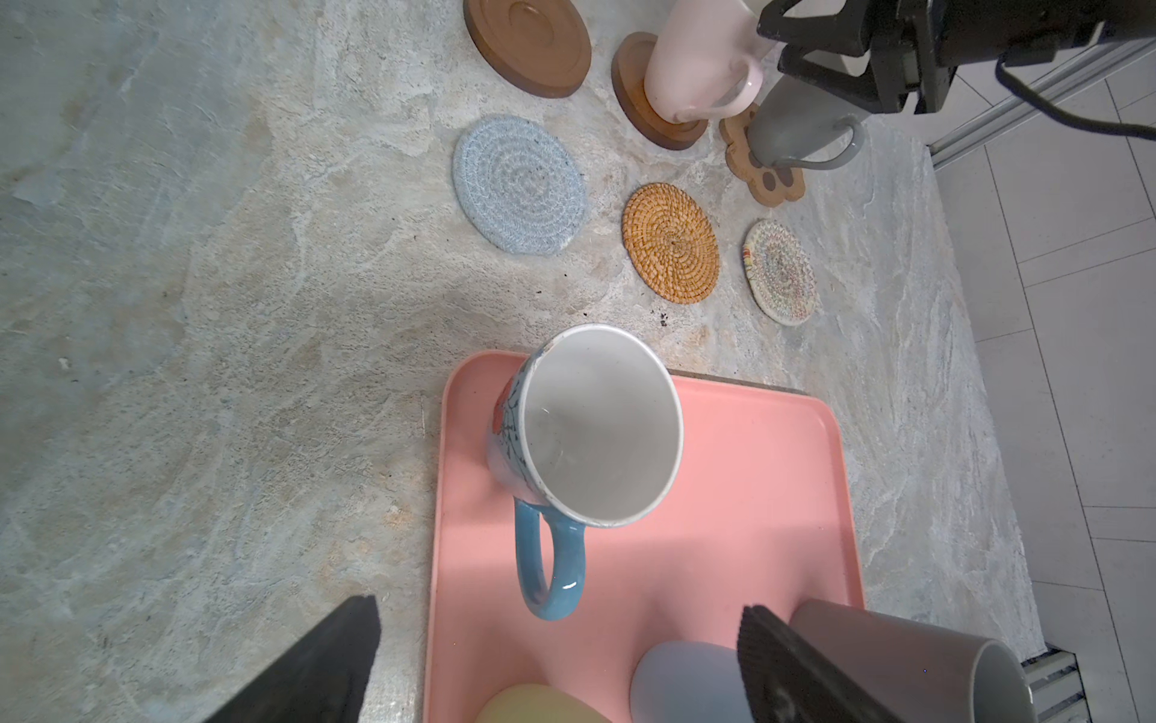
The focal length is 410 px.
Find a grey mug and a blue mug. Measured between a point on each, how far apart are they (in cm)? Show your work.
Grey mug: pixel (801, 118), depth ~ 38.6 cm
Blue mug: pixel (612, 393), depth ~ 21.9 cm
Offset in the image plane ~ 31.4 cm
Depth offset = 38.6 - 21.9 = 16.7 cm
Straight-line distance = sqrt(offset in the image plane**2 + depth offset**2) = sqrt(31.4**2 + 16.7**2) = 35.6 cm
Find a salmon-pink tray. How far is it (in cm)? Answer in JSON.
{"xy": [748, 535], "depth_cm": 33.8}
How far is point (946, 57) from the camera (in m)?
0.224
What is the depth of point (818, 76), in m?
0.284
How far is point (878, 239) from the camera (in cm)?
54.0
